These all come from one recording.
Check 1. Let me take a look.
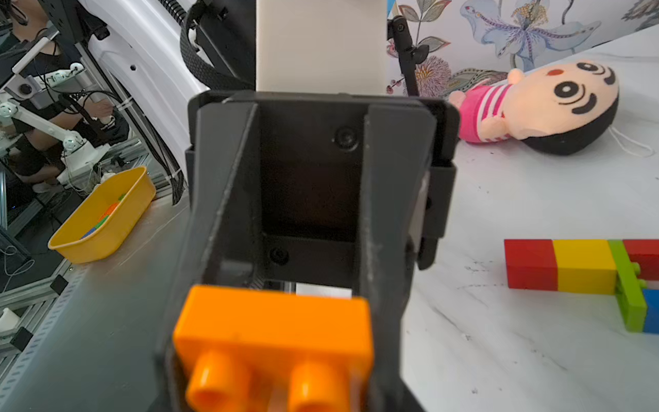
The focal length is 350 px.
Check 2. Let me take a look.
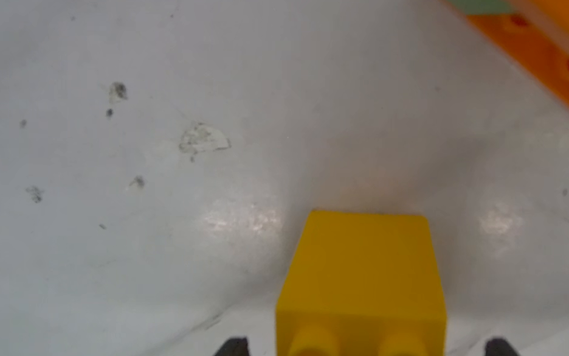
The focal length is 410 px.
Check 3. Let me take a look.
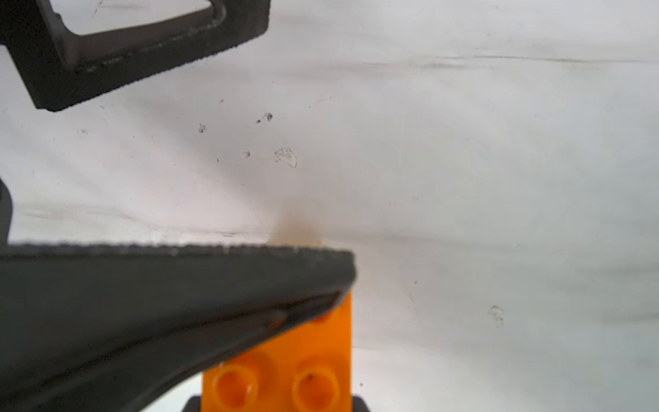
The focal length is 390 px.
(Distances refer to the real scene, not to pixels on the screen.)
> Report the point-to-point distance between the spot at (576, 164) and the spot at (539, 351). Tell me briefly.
Somewhere around 3.8 inches.
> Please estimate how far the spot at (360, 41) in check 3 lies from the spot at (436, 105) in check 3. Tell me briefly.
Just about 2.2 inches.
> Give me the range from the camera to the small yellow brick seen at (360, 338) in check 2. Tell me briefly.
Estimated at 2.9 inches.
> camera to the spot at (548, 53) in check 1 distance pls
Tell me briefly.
Depth: 27.3 inches.
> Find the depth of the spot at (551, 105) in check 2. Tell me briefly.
3.5 inches or so.
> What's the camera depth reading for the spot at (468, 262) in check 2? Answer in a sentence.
It's roughly 4.2 inches from the lens.
